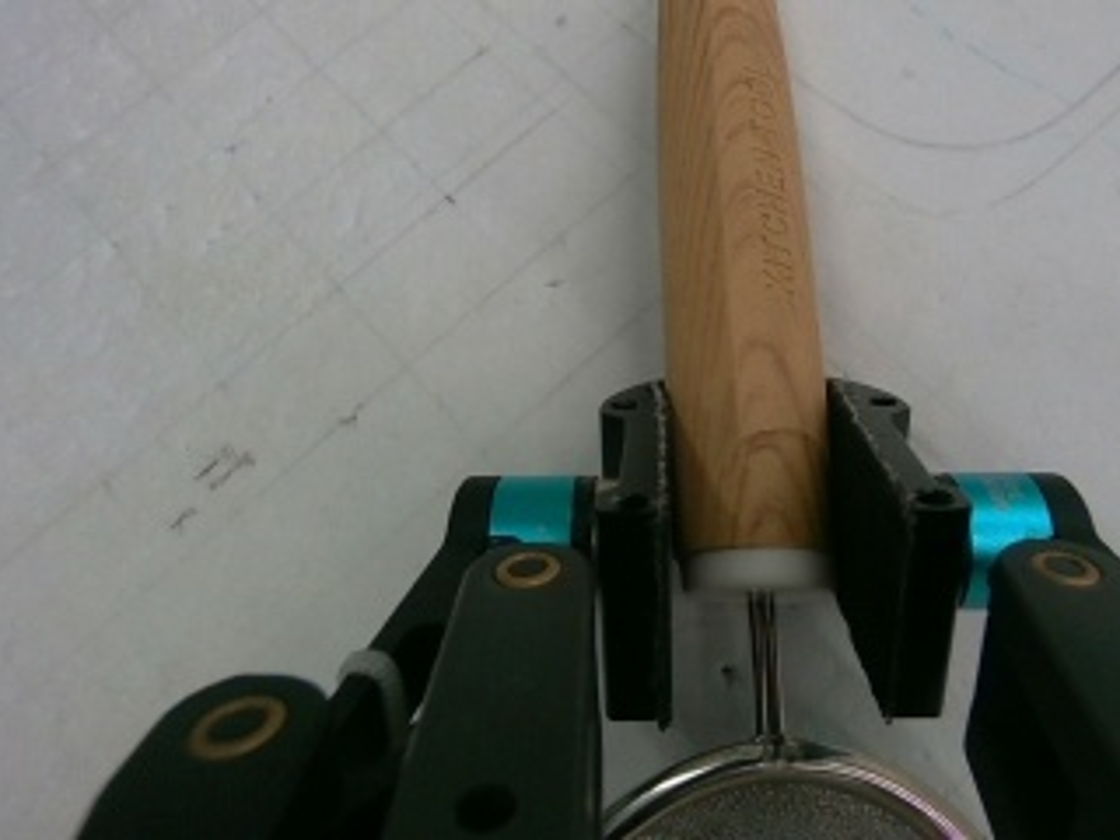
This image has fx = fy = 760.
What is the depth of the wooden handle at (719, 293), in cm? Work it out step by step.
Real size ≈ 1.8 cm
Endpoints: (667, 297), (814, 288)
Size in pixels = sqrt((814 - 667)^2 + (297 - 288)^2) = 147 px
Distance from the camera = focal length * real size / size in pixels = 760 * 1.8 / 147 = 9.3 cm
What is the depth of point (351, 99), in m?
0.138
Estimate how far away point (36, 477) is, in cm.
12.2
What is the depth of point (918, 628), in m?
0.070
